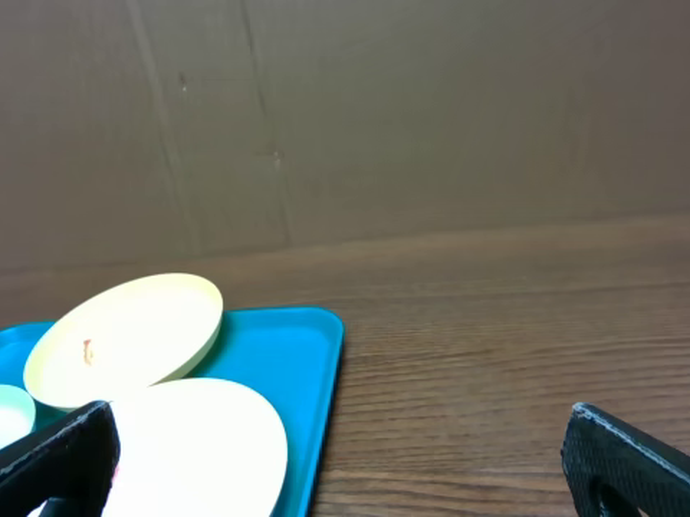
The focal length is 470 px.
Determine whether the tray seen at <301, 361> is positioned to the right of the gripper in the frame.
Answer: No.
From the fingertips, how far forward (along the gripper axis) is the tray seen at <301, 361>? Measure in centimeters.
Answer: About 26.5 cm.
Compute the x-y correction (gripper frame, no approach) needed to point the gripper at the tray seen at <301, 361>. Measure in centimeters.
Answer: Left by 3.4 cm / down by 18.4 cm.
